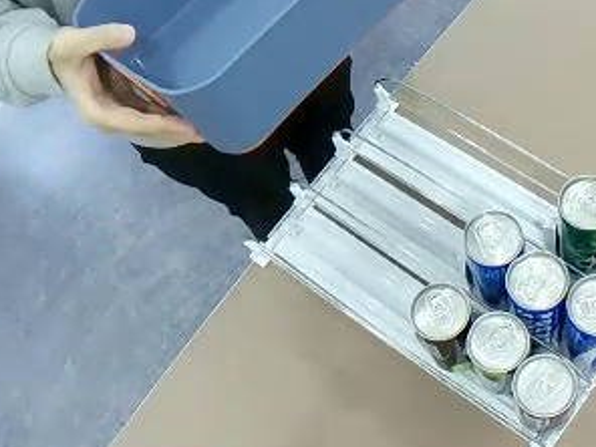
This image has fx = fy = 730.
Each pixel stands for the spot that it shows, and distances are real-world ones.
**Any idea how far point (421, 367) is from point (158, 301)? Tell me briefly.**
roughly 128.0 centimetres

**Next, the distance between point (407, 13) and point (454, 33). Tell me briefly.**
Roughly 125.5 centimetres in a straight line.

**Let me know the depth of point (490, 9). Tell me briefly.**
85.3 centimetres.

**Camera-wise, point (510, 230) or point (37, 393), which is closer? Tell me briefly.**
Should be point (510, 230).

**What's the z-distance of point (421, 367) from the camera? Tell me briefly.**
Depth: 70.0 centimetres.

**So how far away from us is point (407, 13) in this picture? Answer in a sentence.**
That's 204.2 centimetres.

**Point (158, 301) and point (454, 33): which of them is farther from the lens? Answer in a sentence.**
That's point (158, 301).

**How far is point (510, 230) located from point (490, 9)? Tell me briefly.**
Around 38.9 centimetres.

